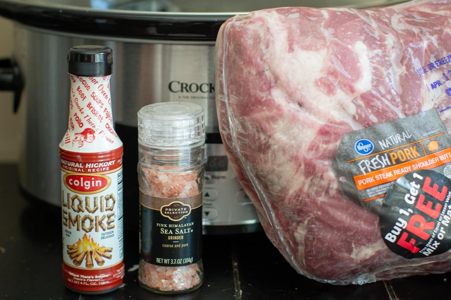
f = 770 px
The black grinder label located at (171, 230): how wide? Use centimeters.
4.5 cm.
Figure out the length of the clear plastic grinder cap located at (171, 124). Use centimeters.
4.8 cm.
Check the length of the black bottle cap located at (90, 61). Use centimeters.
3.1 cm.
